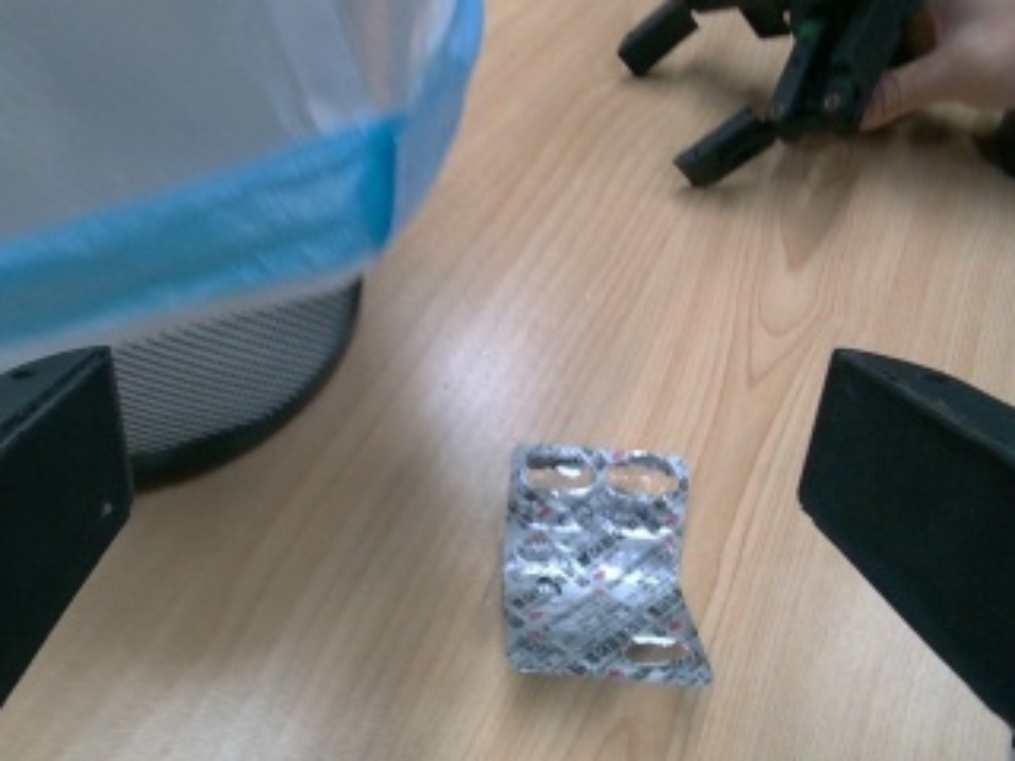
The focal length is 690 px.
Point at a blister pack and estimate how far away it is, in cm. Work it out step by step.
Location: (604, 565)
Edges: (607, 451), (607, 676)
Size in pixels = 676 − 451 = 225 px
Real size ≈ 6.8 cm
Depth = focal length × real size ÷ size in pixels = 690 × 6.8 ÷ 225 = 20.9 cm
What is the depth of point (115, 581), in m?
0.230
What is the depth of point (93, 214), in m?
0.108
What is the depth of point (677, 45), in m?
0.405
